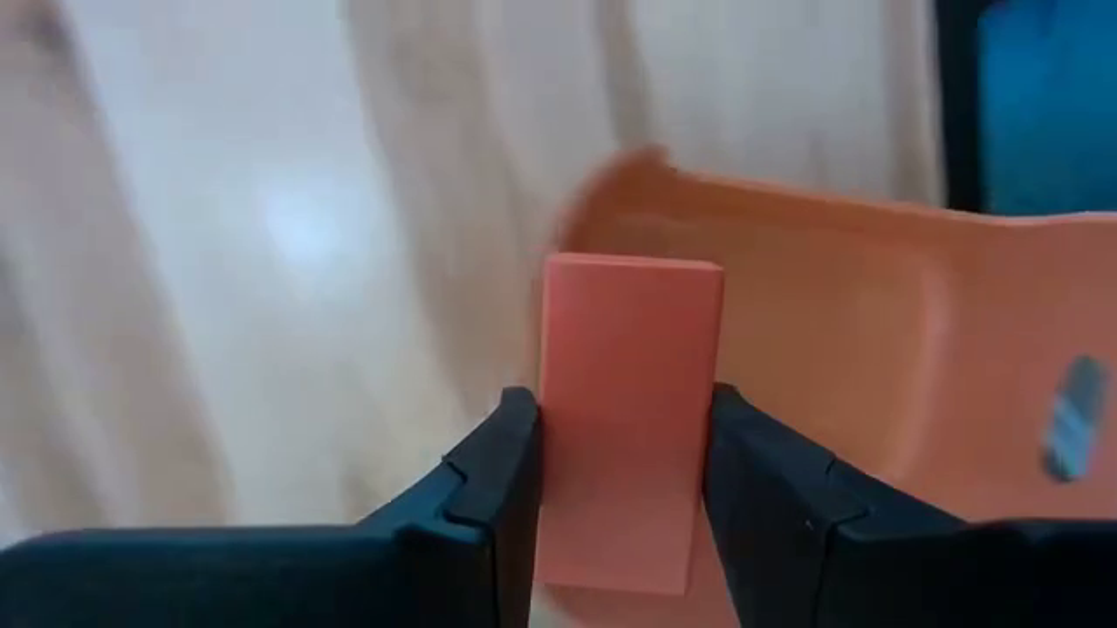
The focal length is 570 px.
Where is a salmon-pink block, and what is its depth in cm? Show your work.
Location: (623, 419)
Endpoints: (610, 589), (636, 257)
Span in pixels = √((636 − 610)² + (589 − 257)²) = 333 px
Real span ≈ 6.0 cm
Distance from the camera = focal length × real span ÷ span in pixels = 570 × 6.0 ÷ 333 = 10.3 cm
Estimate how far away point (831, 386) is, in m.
0.221
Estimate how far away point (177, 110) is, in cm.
19.2
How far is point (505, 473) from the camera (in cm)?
7.2
